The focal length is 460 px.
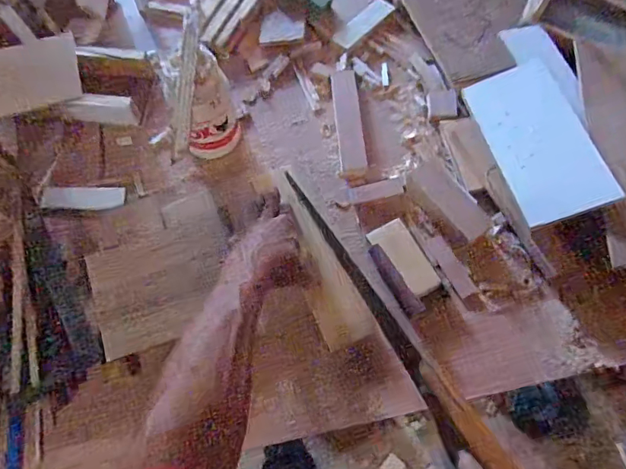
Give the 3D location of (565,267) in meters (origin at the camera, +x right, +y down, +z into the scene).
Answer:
(0.312, 0.040, 0.558)

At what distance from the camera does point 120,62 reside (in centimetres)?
64.5

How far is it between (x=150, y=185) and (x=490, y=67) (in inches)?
19.92

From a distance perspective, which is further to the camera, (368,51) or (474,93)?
(368,51)

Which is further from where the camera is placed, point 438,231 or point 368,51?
point 368,51

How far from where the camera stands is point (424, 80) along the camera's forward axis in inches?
27.30

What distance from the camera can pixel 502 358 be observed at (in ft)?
1.737

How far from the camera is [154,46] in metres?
0.744

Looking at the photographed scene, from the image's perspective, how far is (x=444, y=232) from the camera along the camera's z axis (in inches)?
23.21

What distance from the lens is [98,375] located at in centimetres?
51.9

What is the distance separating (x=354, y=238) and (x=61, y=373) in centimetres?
37.7

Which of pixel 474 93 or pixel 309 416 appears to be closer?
pixel 309 416

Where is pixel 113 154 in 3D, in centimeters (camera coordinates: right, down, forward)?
(-27.8, -11.2, 64.4)

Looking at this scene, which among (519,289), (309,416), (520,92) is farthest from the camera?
(520,92)

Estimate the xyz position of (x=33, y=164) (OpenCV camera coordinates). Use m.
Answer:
(-0.384, -0.096, 0.636)

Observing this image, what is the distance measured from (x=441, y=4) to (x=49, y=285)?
2.295 ft

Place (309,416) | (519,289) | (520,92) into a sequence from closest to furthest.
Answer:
(309,416) → (519,289) → (520,92)

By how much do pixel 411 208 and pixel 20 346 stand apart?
19.56 inches

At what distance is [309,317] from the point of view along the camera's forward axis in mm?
543

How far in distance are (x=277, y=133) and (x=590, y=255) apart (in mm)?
441

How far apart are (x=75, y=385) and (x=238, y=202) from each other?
0.280 meters

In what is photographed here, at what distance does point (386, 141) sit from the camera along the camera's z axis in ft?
2.159

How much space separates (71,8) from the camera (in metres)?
0.694
